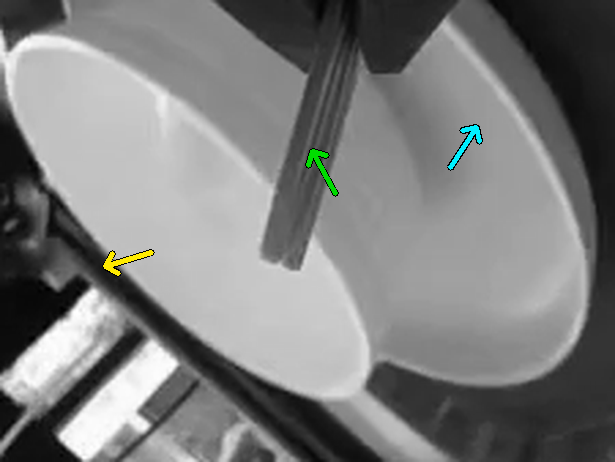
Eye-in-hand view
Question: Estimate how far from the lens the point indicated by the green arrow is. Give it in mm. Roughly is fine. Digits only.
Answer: 99

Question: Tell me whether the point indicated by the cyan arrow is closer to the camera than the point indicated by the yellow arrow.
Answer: yes

